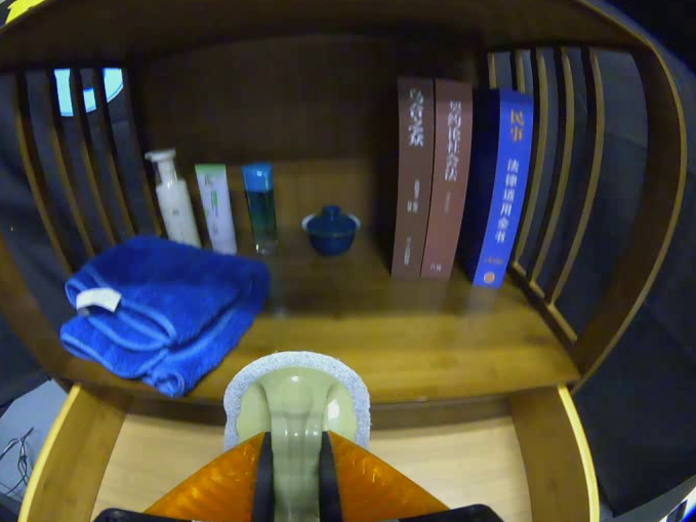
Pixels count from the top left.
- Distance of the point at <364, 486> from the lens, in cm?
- 8.3 cm
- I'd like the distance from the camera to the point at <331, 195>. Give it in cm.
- 51.0 cm
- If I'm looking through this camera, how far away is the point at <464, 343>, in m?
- 0.301 m
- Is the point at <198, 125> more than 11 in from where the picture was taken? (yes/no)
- yes
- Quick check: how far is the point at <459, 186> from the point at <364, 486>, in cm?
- 32.9 cm
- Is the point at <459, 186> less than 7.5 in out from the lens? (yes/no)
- no
